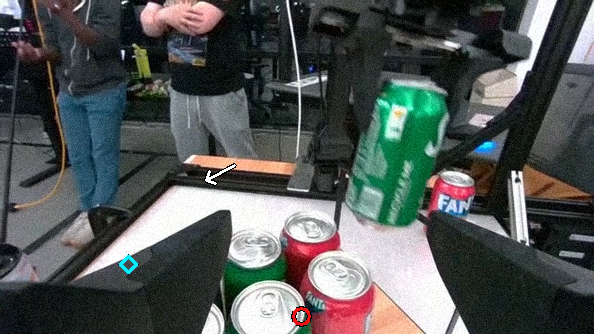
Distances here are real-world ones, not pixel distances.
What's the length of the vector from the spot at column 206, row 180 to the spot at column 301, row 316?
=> 549 mm
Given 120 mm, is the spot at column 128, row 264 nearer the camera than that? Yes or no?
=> yes
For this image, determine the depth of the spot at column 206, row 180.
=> 712 mm
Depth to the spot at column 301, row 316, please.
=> 217 mm
